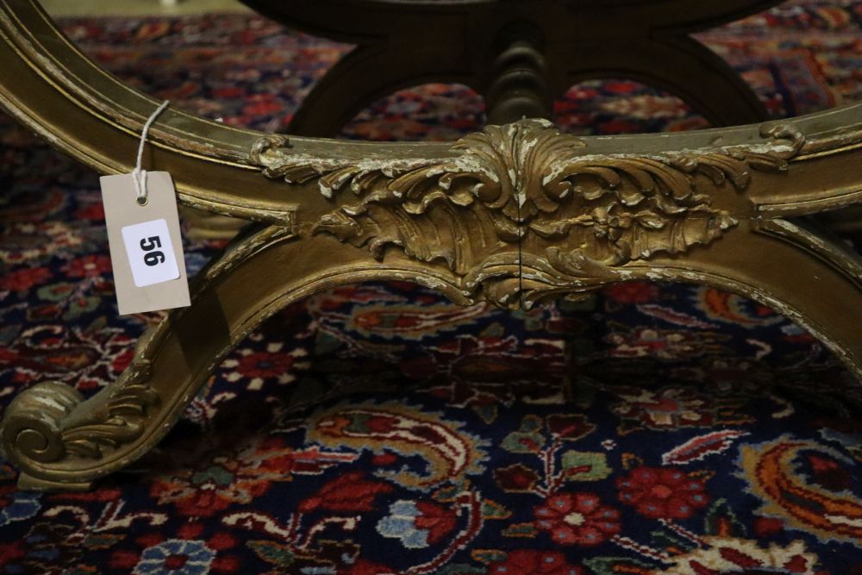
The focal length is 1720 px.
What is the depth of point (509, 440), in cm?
114.2
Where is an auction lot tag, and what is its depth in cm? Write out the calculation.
Position in the image: (145, 244)
Edge pixels: (133, 175), (155, 309)
Apparent span = sqrt((155 - 133)^2 + (309 - 175)^2) = 136 px
Actual span ≈ 8.1 cm
Depth = focal length * actual span / apparent span = 1720 * 8.1 / 136 = 102.4 cm
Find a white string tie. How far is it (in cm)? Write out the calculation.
Position in the image: (137, 169)
Edge pixels: (138, 203), (165, 100)
Apparent span = sqrt((165 - 138)^2 + (203 - 100)^2) = 106 px
Actual span ≈ 6.3 cm
Depth = focal length * actual span / apparent span = 1720 * 6.3 / 106 = 102.2 cm
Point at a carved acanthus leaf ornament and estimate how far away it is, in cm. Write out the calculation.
Position in the image: (530, 197)
Edge pixels: (254, 163), (784, 167)
Apparent span = sqrt((784 - 254)^2 + (167 - 163)^2) = 530 px
Actual span ≈ 31.2 cm
Depth = focal length * actual span / apparent span = 1720 * 31.2 / 530 = 101.3 cm
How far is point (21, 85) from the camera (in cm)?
102.0
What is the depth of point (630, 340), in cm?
126.9
